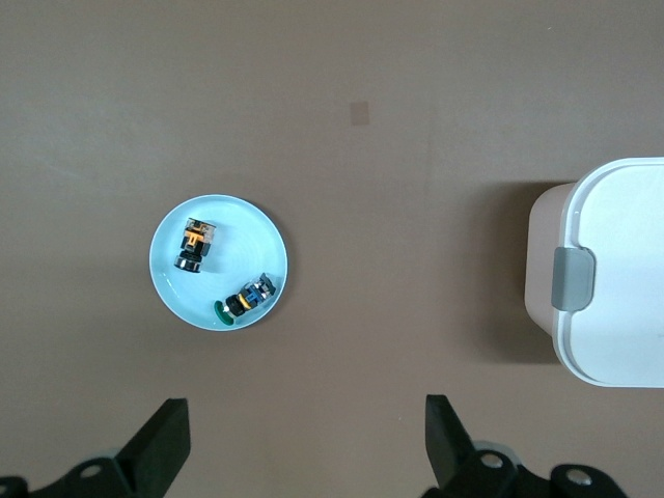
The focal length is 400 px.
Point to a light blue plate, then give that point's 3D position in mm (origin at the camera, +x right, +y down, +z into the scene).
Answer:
[237,231], at (-133, -29, 547)

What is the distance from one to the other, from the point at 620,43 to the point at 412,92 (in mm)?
271

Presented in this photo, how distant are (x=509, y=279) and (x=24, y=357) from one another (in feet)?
2.302

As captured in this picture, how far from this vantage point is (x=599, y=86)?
517mm

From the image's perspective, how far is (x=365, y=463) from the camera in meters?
0.598

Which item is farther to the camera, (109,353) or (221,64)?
(109,353)

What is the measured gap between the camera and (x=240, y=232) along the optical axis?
547 mm

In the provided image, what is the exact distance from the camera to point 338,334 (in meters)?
0.569

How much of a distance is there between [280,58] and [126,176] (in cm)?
25.9

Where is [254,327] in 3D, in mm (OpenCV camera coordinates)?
(-114, 104, 568)

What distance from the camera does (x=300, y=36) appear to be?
0.511 metres

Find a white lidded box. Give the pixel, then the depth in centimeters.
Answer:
(612, 270), 39.6 centimeters

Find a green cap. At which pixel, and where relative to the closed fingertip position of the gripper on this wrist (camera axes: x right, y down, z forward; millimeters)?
(223,313), offset (-139, 18, 372)

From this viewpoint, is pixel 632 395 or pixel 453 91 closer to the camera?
pixel 453 91

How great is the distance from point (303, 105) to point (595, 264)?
38.3 centimetres

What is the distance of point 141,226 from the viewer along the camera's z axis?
0.548 metres

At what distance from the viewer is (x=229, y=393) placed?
1.913 ft

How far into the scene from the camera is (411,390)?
1.907 ft

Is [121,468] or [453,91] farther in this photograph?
[453,91]

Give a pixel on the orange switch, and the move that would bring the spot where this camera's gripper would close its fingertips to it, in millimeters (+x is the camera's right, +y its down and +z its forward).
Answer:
(194, 246), offset (-171, -71, 352)

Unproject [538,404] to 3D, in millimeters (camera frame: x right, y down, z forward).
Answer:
(298, 220, 583)
